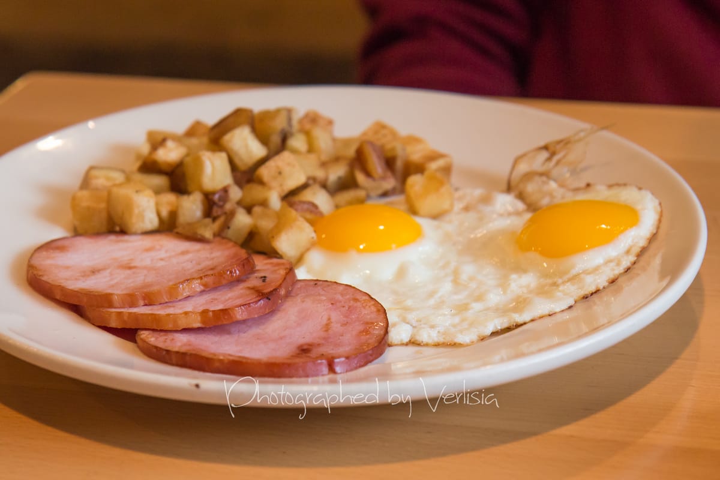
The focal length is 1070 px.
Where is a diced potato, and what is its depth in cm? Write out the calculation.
Pixel: (291, 234)
Opposite edges: (284, 203), (297, 260)
Size in the image = √((297 - 284)² + (260 - 203)²) = 58 px
Physical size ≈ 2.3 cm
Depth = focal length × physical size / size in the image = 1070 × 2.3 / 58 = 42.4 cm
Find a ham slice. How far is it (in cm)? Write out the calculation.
Pixel: (283, 336)
Opposite edges: (144, 353), (386, 321)
Size in the image = √((386 - 144)² + (353 - 321)²) = 244 px
Physical size ≈ 7.7 cm
Depth = focal length × physical size / size in the image = 1070 × 7.7 / 244 = 33.8 cm
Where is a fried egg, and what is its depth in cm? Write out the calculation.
Pixel: (483, 257)
Opposite edges: (299, 277), (653, 234)
Size in the image = √((653 - 299)² + (277 - 234)²) = 357 px
Physical size ≈ 13.3 cm
Depth = focal length × physical size / size in the image = 1070 × 13.3 / 357 = 39.9 cm
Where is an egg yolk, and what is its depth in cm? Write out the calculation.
Pixel: (575, 227)
Opposite edges: (517, 240), (636, 213)
Size in the image = √((636 - 517)² + (240 - 213)²) = 122 px
Physical size ≈ 4.6 cm
Depth = focal length × physical size / size in the image = 1070 × 4.6 / 122 = 40.3 cm
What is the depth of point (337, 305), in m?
0.361
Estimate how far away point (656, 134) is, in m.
0.548
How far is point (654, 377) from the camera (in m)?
0.356
